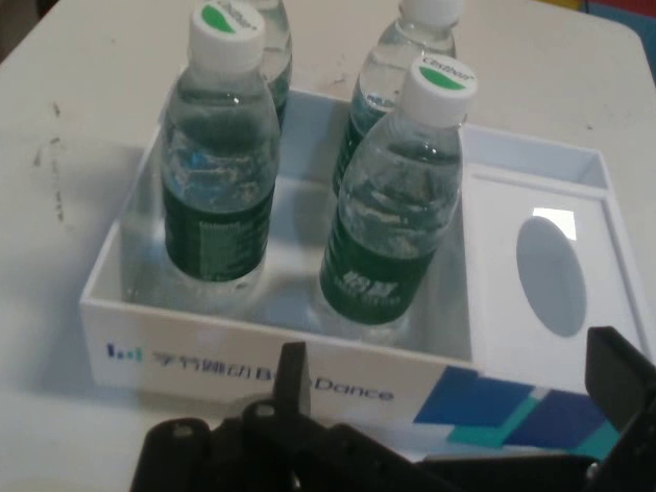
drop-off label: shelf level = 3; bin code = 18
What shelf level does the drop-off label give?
The drop-off label gives shelf level 3.
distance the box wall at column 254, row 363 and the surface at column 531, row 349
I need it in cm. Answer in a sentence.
The real-world distance between the box wall at column 254, row 363 and the surface at column 531, row 349 is approximately 14.5 centimeters.
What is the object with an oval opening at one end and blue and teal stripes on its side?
A box-shaped desktop organiser
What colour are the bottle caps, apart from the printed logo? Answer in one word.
White
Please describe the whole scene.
Four clear plastic water bottles with green labels stand in the open compartment of a white ByteDance box. The box sits on a pale table with a few dark marks. Black gripper parts show along the bottom of the view.
